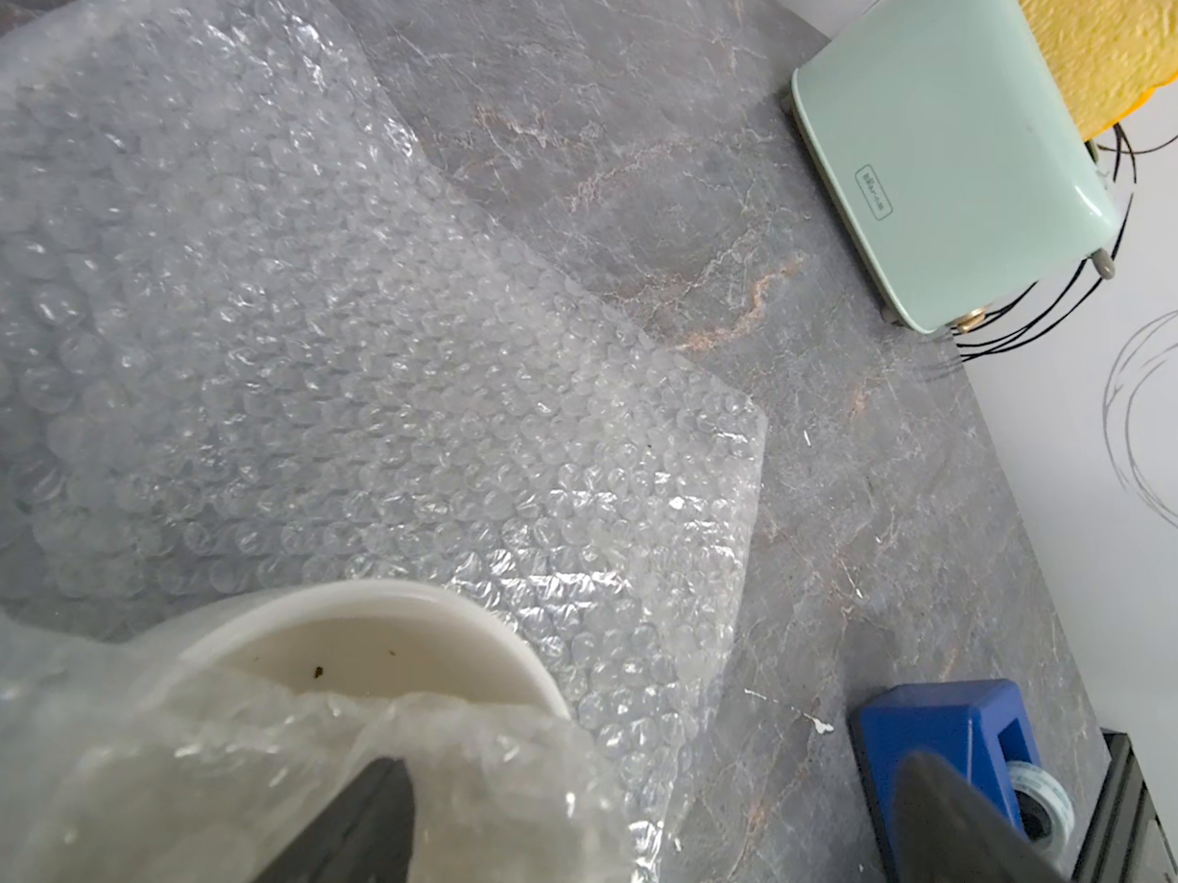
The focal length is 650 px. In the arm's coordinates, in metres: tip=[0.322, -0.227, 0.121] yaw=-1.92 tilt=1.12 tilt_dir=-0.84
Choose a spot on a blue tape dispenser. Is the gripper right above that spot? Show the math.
Blue tape dispenser: pixel (949, 728)
Going straight down, the gripper lands at: (342, 766)
Error right in the picture ≈ 0.268 m
Error up in the picture ≈ 0.010 m
Picture right, in the arm's axes = (cos(yaw), sin(yaw)) = (cos(-1.92), sin(-1.92)) = (-0.342, -0.940)
Picture up, in the arm's axes = (-sin(yaw), cos(yaw)) = (0.940, -0.342)
Move = error right × picture right + error up × picture up = 0.268 × (-0.342, -0.940) + 0.010 × (0.940, -0.342) = (-0.082, -0.255) m
Goal = tip + move = (0.322, -0.227) + (-0.082, -0.255) = (0.240, -0.482) m
Distance to move = √((-0.082)² + (-0.255)²) = 0.268 m
Lined up (within 0.02 m)? 0.268 ≥ 0.02, so no
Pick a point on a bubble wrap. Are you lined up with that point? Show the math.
Bubble wrap: pixel (181, 279)
Going straight down, the gripper lands at: (342, 766)
Error right in the picture ≈ -0.066 m
Error up in the picture ≈ 0.112 m
Picture right, in the arm's axes = (cos(yaw), sin(yaw)) = (cos(-1.92), sin(-1.92)) = (-0.342, -0.940)
Picture up, in the arm's axes = (-sin(yaw), cos(yaw)) = (0.940, -0.342)
Move = error right × picture right + error up × picture up = -0.066 × (-0.342, -0.940) + 0.112 × (0.940, -0.342) = (0.128, 0.024) m
Goal = tip + move = (0.322, -0.227) + (0.128, 0.024) = (0.450, -0.203) m
Distance to move = √(0.128² + 0.024²) = 0.130 m
Lined up (within 0.02 m)? 0.130 ≥ 0.02, so no
